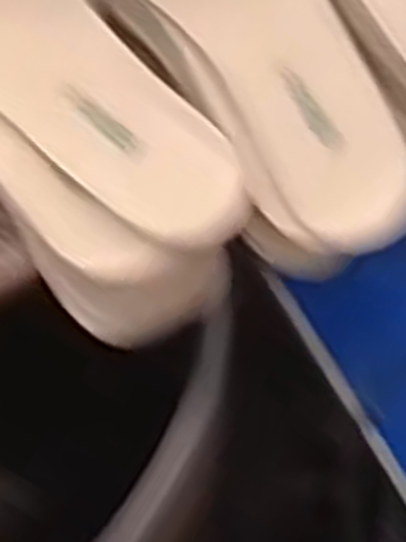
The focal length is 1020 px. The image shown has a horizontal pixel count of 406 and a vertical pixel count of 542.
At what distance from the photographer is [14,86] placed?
0.497 metres

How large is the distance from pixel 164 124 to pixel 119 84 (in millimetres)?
31

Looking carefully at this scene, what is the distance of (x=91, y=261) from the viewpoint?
46.8 cm

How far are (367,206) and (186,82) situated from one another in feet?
0.373

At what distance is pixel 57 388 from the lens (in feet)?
2.949

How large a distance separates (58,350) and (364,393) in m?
0.418

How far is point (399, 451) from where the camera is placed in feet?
1.712

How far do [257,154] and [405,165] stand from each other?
0.071 m

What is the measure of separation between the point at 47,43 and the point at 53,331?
0.423 m

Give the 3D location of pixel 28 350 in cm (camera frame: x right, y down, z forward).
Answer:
(-15.1, 6.9, 88.7)

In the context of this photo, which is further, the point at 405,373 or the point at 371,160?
the point at 405,373

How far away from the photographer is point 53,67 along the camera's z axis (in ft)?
1.625

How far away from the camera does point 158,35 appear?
0.521m

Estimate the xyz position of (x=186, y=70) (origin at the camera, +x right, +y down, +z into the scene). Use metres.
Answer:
(-0.008, -0.101, 0.516)

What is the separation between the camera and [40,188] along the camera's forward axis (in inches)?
18.99

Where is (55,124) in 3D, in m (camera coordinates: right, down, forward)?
(-0.070, -0.070, 0.487)

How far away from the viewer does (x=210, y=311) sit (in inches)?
20.87

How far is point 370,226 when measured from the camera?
1.561ft

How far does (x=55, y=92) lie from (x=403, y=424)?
0.797 feet
